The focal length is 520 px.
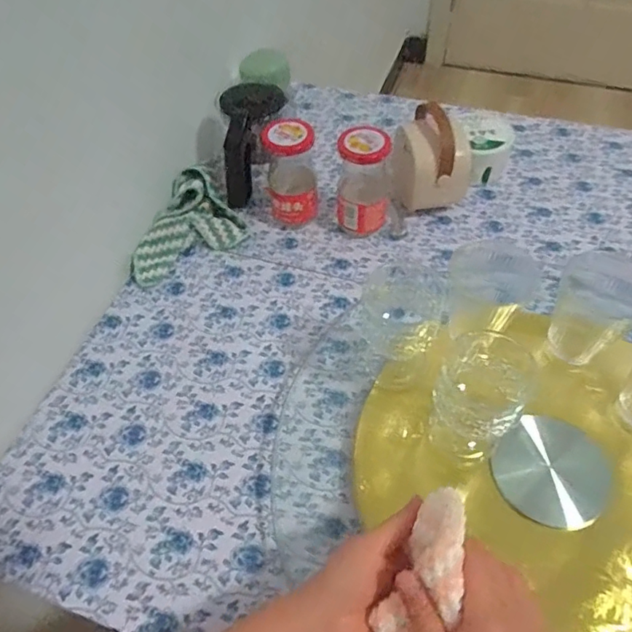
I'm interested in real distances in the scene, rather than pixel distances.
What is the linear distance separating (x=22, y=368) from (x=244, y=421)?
220 millimetres

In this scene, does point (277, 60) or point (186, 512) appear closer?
point (186, 512)

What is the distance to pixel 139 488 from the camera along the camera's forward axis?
46.9 cm

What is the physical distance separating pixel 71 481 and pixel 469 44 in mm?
2083

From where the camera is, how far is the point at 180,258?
62.6 cm

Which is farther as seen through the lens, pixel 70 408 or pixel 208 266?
pixel 208 266

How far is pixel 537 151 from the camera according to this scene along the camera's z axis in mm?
744

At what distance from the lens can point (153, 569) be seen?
427 millimetres

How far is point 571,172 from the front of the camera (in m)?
0.71

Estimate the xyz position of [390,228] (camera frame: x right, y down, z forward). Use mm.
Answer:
(94, -110, 650)

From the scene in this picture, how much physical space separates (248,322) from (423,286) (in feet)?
0.67

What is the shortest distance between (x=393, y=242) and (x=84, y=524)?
0.45m

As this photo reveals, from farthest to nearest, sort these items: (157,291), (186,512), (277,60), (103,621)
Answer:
(277,60)
(157,291)
(186,512)
(103,621)

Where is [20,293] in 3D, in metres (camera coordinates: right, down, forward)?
(-0.280, -0.022, 0.487)

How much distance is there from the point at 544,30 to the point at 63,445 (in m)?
2.17

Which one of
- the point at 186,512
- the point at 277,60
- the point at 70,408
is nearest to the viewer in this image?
the point at 186,512

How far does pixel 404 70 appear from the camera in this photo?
6.678 ft

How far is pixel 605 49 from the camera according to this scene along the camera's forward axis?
191.8 cm

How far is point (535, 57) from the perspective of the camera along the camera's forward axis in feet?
6.52

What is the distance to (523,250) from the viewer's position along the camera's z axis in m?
0.63

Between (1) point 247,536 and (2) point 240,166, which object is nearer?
(1) point 247,536

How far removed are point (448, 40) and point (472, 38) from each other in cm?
9.3

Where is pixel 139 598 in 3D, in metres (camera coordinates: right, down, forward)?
(-0.142, 0.228, 0.415)
